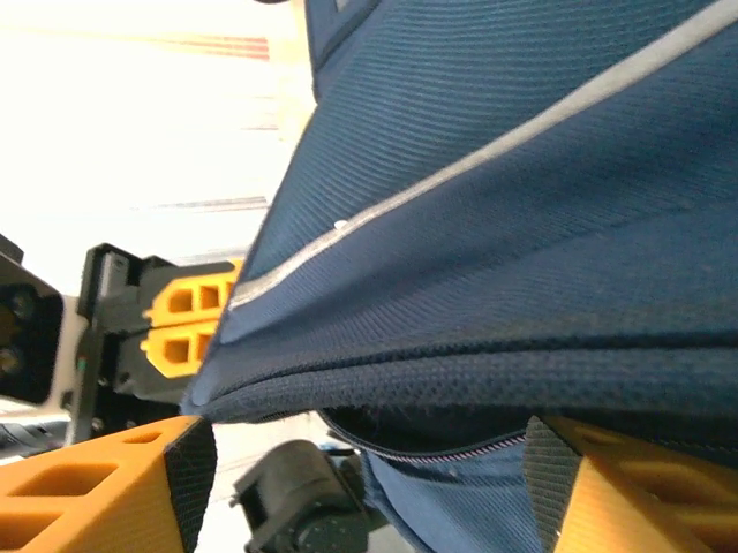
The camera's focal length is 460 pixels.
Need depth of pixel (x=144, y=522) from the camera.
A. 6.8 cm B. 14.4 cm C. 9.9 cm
A. 6.8 cm

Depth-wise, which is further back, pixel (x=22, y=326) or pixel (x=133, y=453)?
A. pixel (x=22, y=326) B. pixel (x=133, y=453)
A. pixel (x=22, y=326)

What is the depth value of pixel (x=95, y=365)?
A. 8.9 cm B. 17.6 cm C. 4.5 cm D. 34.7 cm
B. 17.6 cm

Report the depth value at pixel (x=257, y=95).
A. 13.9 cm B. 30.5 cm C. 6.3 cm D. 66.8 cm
D. 66.8 cm

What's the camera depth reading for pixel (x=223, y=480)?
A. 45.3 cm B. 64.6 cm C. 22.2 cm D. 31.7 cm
B. 64.6 cm

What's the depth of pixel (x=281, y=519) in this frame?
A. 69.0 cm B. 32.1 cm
B. 32.1 cm

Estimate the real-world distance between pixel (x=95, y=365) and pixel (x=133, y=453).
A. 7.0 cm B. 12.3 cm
B. 12.3 cm

